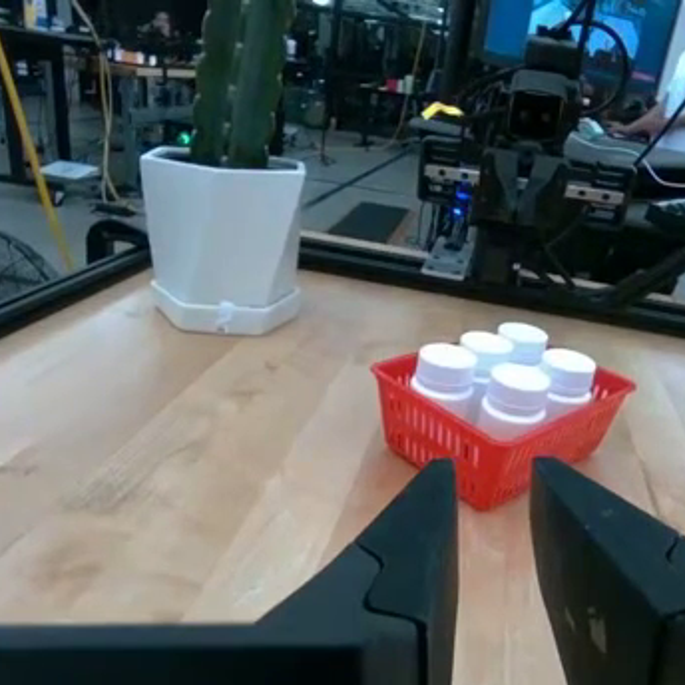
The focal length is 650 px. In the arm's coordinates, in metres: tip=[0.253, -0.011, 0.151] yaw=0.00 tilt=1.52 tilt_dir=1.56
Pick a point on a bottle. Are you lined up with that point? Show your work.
Bottle: pixel (514, 405)
Spot straight below the gripper: below the image
Offset right in the image ≈ 0.055 m
Offset up in the image ≈ 0.246 m
Image right, in the arm's axes = (cos(yaw), sin(yaw)) = (cos(0.00), sin(0.00)) = (1.000, 0.000)
Image up, in the arm's axes = (-sin(yaw), cos(yaw)) = (0.000, 1.000)
Move = offset right · image right + offset up · image up = 0.055 · (1.000, 0.000) + 0.246 · (0.000, 1.000) = (0.055, 0.246) m
Goal = tip + move = (0.253, -0.011) + (0.055, 0.246) = (0.308, 0.235) m
Distance to move = √(0.055² + 0.246²) = 0.252 m
Lined up (within 0.02 m)? 0.252 ≥ 0.02, so no
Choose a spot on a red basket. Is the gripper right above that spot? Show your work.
Red basket: pixel (431, 435)
Spot straight below the gripper: below the image
Offset right in the image ≈ 0.010 m
Offset up in the image ≈ 0.244 m
Image right, in the arm's axes = (cos(yaw), sin(yaw)) = (cos(0.00), sin(0.00)) = (1.000, 0.000)
Image up, in the arm's axes = (-sin(yaw), cos(yaw)) = (0.000, 1.000)
Move = offset right · image right + offset up · image up = 0.010 · (1.000, 0.000) + 0.244 · (0.000, 1.000) = (0.010, 0.244) m
Goal = tip + move = (0.253, -0.011) + (0.010, 0.244) = (0.263, 0.233) m
Distance to move = √(0.010² + 0.244²) = 0.244 m
Lined up (within 0.02 m)? 0.244 ≥ 0.02, so no
